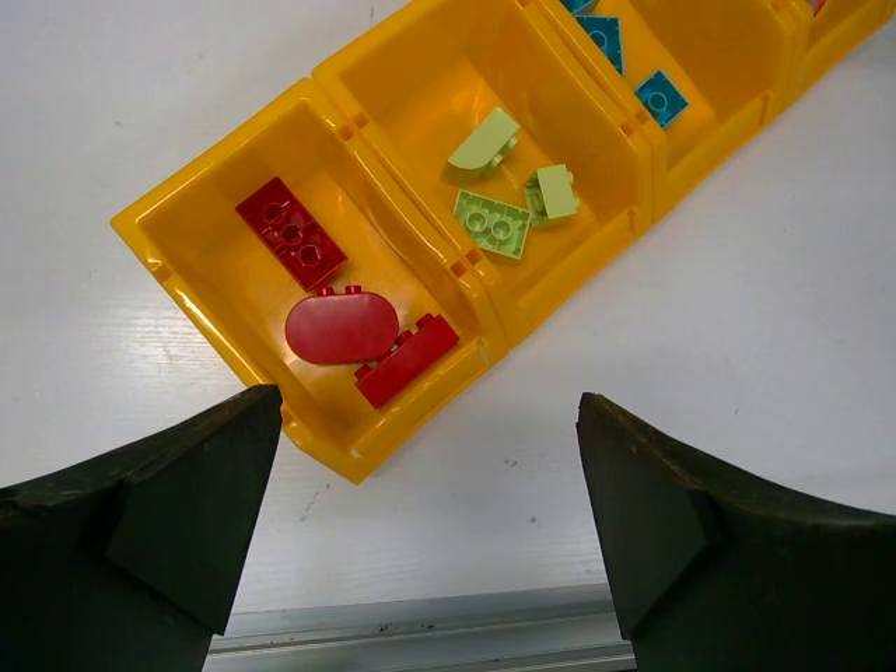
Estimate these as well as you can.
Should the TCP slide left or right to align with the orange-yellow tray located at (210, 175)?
left
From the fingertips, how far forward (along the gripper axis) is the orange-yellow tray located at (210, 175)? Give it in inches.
5.8 in
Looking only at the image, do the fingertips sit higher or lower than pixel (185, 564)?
higher
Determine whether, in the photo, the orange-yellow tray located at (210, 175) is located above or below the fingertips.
above
